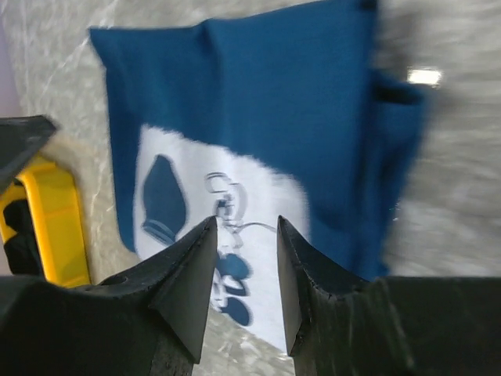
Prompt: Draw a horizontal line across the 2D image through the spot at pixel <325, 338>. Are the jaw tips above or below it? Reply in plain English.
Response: The jaw tips appear above the spot at pixel <325, 338> in the 2D image.

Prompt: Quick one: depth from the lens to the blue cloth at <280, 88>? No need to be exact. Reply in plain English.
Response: It's 168 mm away.

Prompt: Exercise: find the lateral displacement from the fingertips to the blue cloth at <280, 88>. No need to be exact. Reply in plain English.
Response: 18 mm right, roughly.

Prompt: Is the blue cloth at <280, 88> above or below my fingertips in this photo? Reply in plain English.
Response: In the photo, the blue cloth at <280, 88> is above the fingertips.

